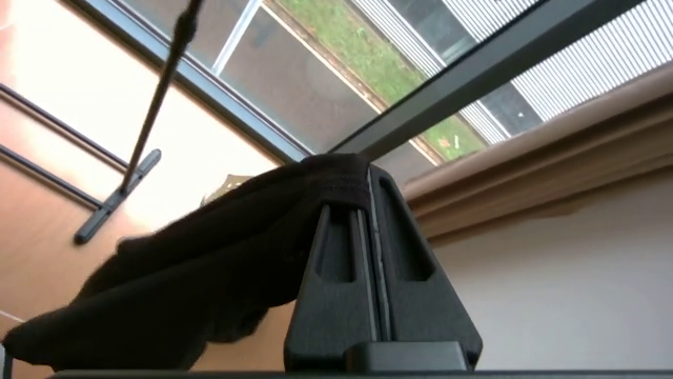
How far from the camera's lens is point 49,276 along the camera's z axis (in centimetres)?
93.0

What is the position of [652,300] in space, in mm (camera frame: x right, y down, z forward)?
(665, 238, 715)

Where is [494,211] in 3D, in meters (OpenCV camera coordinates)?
(0.451, 0.067, 0.969)

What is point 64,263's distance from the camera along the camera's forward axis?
95.6cm

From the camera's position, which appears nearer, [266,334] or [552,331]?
[552,331]

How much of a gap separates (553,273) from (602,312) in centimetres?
13.4

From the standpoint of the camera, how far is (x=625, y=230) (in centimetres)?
80.1

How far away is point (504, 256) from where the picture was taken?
1.008m

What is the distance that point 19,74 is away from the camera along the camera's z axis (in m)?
1.002

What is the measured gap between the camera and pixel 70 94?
106.6cm

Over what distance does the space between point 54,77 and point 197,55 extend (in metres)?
0.481

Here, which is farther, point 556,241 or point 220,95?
point 220,95

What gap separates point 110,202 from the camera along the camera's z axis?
3.474 ft

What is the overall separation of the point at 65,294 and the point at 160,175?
43.4 cm

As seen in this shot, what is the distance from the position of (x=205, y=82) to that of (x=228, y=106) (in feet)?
0.409

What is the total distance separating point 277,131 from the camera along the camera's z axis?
1505 mm

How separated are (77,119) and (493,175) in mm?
1239

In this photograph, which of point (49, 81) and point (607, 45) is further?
point (49, 81)

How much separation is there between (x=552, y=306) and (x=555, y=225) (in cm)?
21.6

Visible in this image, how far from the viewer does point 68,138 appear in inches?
40.73

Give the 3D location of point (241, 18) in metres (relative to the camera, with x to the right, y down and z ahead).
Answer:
(-0.328, -0.588, 1.189)
